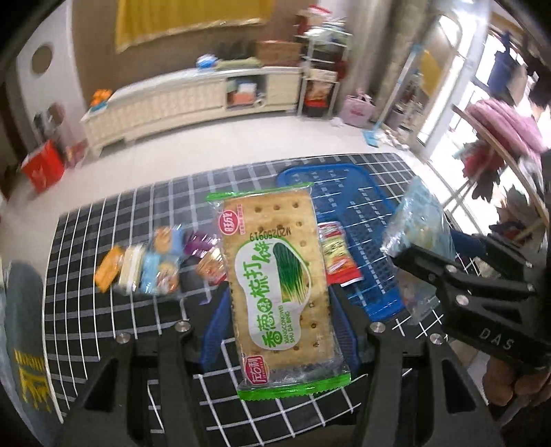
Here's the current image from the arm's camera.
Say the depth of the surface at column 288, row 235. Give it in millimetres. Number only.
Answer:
114
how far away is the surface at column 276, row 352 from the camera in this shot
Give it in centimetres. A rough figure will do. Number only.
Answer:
10
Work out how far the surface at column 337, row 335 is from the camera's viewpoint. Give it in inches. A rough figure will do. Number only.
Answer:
4
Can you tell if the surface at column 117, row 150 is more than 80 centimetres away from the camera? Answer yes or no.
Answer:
yes
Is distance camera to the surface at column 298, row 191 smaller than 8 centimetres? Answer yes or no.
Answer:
no
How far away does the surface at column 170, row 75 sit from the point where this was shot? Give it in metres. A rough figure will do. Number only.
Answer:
1.10
